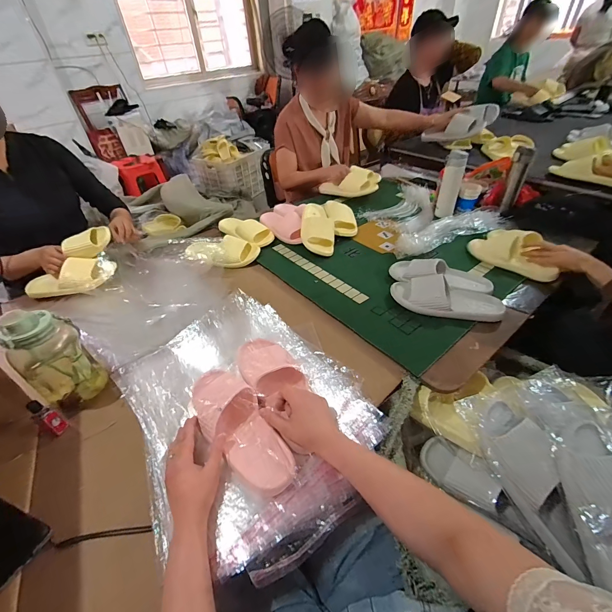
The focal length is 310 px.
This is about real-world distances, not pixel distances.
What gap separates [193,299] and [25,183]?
664 mm

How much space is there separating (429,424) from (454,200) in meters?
0.863

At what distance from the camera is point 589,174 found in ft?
3.534

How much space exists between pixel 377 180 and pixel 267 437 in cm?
115.3

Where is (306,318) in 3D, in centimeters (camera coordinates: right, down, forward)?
(0.2, 3.1, 76.2)

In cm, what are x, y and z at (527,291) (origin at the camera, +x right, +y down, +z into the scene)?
(57.8, -3.8, 79.8)

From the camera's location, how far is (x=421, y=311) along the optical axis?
29.46 inches

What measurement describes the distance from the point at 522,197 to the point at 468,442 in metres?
1.001

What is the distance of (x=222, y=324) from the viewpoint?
685 millimetres

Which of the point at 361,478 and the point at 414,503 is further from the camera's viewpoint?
the point at 361,478

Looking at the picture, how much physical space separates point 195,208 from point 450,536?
1242 millimetres

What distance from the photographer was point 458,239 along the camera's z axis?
1.001 meters

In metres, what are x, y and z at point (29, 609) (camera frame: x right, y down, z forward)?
(-0.359, 0.394, 0.396)

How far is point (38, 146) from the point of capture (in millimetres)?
957

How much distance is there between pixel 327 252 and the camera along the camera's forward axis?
0.987 metres

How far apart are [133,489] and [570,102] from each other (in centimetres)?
276.3

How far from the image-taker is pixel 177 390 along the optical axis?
587 millimetres

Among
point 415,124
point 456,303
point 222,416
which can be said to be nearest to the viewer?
point 222,416

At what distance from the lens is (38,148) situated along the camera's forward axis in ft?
3.150

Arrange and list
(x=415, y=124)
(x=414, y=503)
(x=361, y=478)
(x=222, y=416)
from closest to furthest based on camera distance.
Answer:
1. (x=414, y=503)
2. (x=361, y=478)
3. (x=222, y=416)
4. (x=415, y=124)

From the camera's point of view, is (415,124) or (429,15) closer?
(415,124)

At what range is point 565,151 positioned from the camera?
1.317 m

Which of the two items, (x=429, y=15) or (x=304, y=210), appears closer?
(x=304, y=210)
